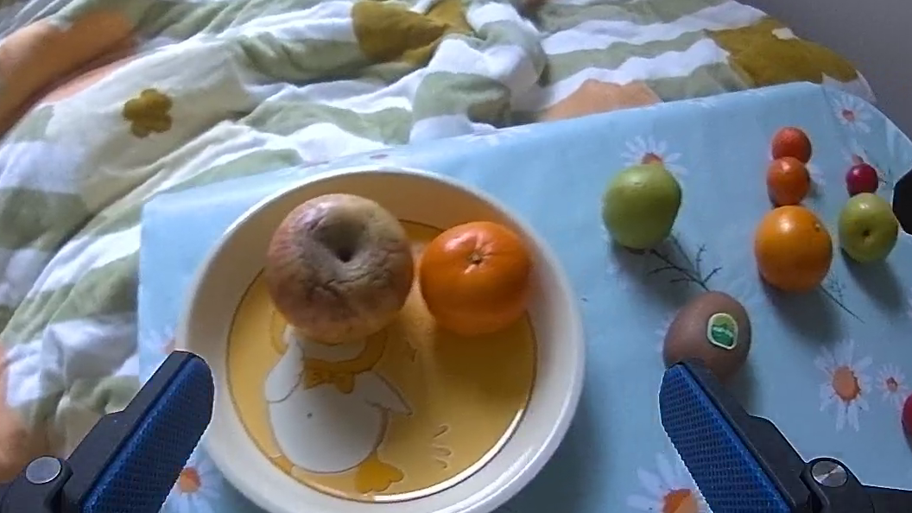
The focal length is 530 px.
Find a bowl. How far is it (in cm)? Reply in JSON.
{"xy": [440, 423], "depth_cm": 24.6}
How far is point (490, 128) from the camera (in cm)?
55.4
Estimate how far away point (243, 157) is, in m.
0.55
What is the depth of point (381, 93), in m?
0.67
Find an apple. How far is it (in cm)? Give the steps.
Pixel: (339, 259)
Edges: (266, 282), (412, 253)
Size in pixels = √((412 - 266)² + (282 - 253)²) = 149 px
Actual size ≈ 6.9 cm
Distance from the camera = focal length × actual size / size in pixels = 530 × 6.9 / 149 = 24.5 cm
